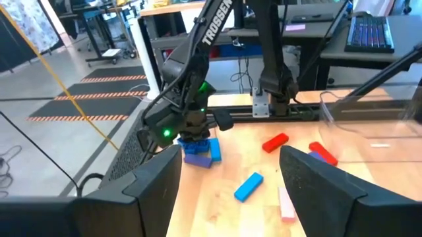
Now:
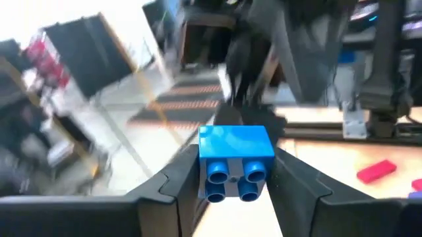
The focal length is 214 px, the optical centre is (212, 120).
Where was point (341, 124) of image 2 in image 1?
[251, 106]
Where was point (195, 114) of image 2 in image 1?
[118, 104]
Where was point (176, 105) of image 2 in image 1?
[94, 94]
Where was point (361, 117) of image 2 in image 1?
[266, 100]
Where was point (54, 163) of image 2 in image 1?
out of view
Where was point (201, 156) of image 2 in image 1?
moved
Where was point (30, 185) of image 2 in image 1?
out of view
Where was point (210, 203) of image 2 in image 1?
hidden
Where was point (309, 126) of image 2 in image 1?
[227, 109]
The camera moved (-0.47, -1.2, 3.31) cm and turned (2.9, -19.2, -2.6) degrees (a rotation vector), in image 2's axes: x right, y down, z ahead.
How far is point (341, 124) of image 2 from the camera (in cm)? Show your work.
Match in image 1: (251, 106)
Lens distortion: small
Corrected for the turn = (251, 106) rotated by (-2.9, 19.2, 2.6) degrees = (333, 120)
Shift in x = 333 - 341 = -8 px, too small to triangulate
Estimated depth ~ 60.1 cm
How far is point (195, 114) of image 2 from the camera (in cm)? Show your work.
Match in image 1: (118, 104)
Lens distortion: small
Corrected for the turn = (118, 104) rotated by (-2.9, 19.2, 2.6) degrees = (196, 113)
Shift in x = 196 - 195 = 1 px, too small to triangulate
Estimated depth ~ 283.2 cm
